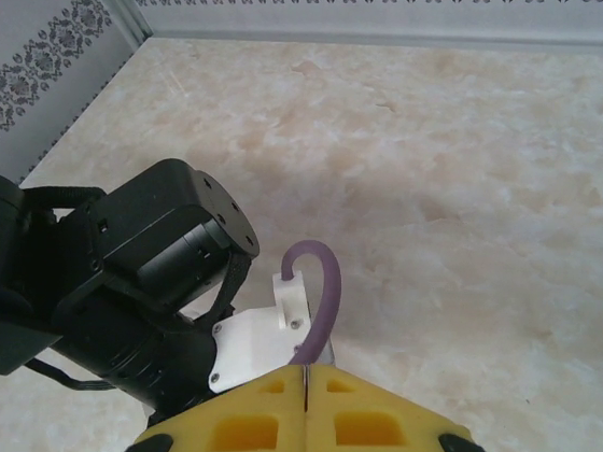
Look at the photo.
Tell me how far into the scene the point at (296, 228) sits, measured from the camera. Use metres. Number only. 0.459
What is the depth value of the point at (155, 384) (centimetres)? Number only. 24.6
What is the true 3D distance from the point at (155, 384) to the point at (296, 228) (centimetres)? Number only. 24.4
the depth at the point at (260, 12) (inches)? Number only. 27.0
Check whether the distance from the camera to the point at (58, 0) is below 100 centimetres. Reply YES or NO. YES.
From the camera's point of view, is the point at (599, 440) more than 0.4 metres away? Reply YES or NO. NO.
